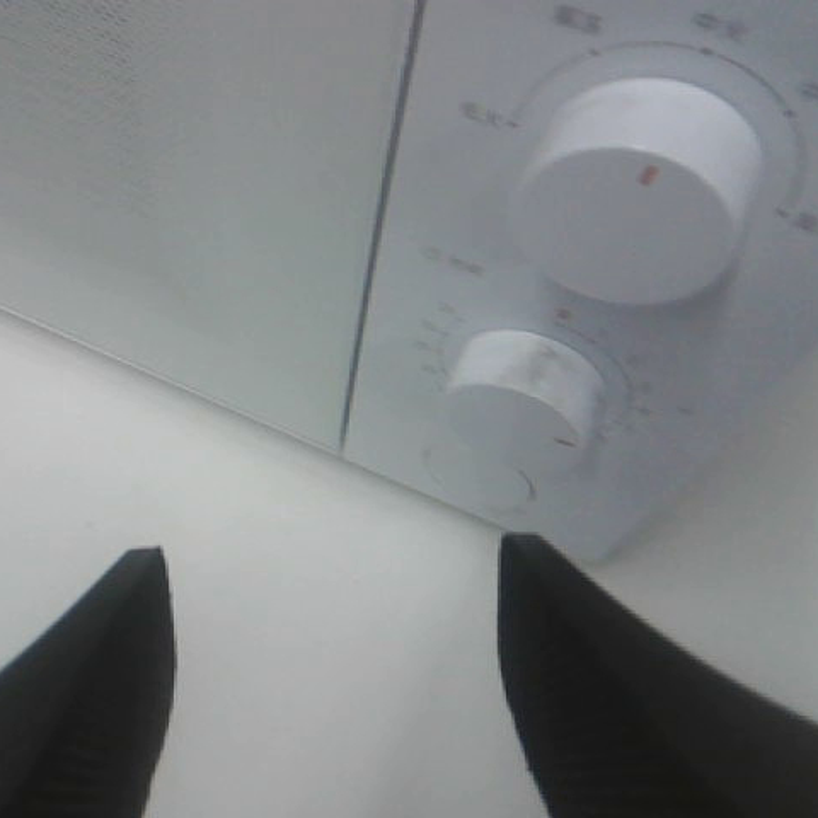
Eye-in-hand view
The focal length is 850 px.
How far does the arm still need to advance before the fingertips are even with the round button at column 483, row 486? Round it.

14 cm along the approach axis.

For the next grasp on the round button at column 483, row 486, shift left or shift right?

Easy: right.

